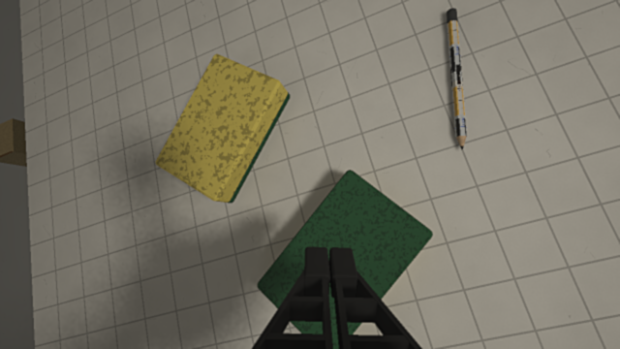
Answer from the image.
tool-frame move to the spot at (x=127, y=330) (millimetres; count right and up and forward as positive):
[-163, -134, 78]
the sponge seen at (x=223, y=129) lateral position vs fingertips (millimetres; count right as positive):
-75
sideways alignment to the pencil seen at (x=456, y=77) (millimetres; use signs: + is right):
96
in-plane offset from the gripper's centerline to the spot at (x=519, y=121) (millimetres; positive means right and up):
[135, 41]
the sponge seen at (x=223, y=129) up/down from approach axis (gripper frame) (millimetres; count up as positive):
30
TCP approach offset of the sponge seen at (x=358, y=229) (millimetres):
58
